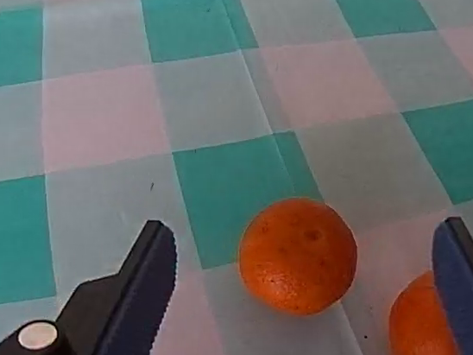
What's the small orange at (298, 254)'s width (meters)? Approximately 0.040 meters
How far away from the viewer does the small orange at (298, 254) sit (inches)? Approximately 6.6 inches
